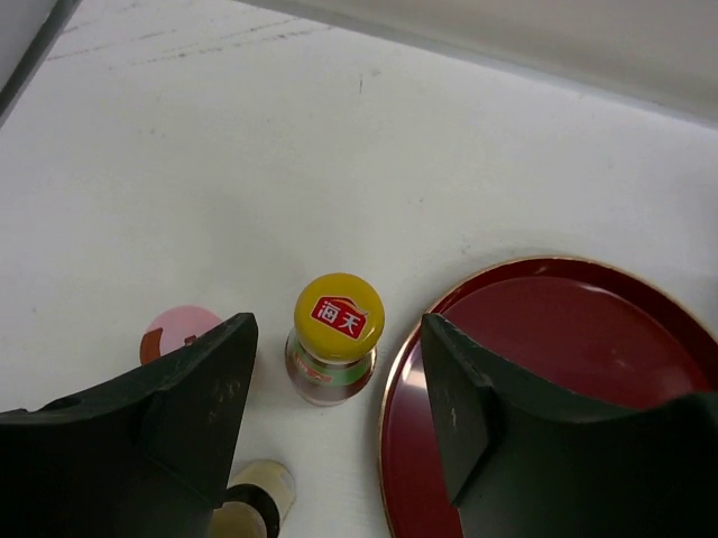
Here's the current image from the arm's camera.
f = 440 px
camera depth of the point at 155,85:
0.407 m
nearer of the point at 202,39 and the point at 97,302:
The point at 97,302
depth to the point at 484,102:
0.433 m
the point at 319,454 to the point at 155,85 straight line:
0.360 m
